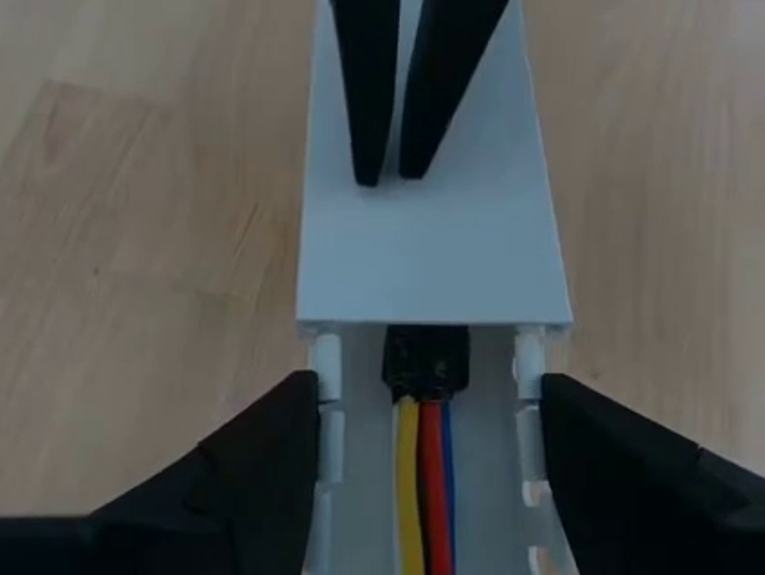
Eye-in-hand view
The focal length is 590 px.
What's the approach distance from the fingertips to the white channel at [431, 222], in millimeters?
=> 15 mm
